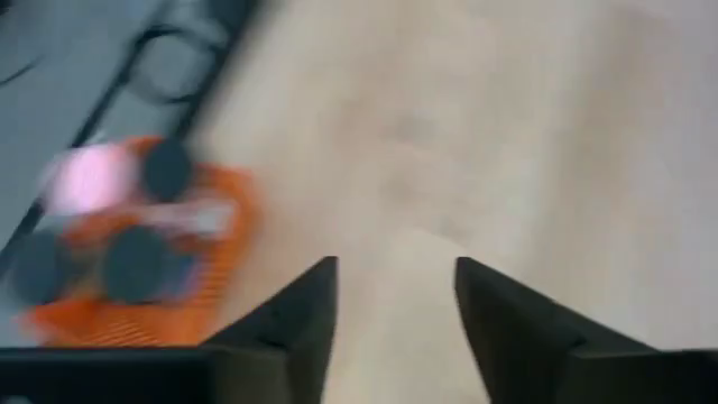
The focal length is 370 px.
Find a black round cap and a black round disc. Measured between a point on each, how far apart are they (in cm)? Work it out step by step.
Black round cap: pixel (43, 265), depth ≈ 20.4 cm
Black round disc: pixel (168, 166), depth ≈ 20.9 cm
Offset across the image ≈ 9.0 cm
Depth offset = 20.9 − 20.4 = 0.5 cm
Straight-line distance = √(offset across the image² + depth offset²) = √(9.0² + 0.5²) = 9.0 cm
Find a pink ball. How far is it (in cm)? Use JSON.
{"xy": [93, 177], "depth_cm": 21.5}
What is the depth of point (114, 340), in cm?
23.6
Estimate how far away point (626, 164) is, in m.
0.277
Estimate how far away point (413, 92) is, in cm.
31.8
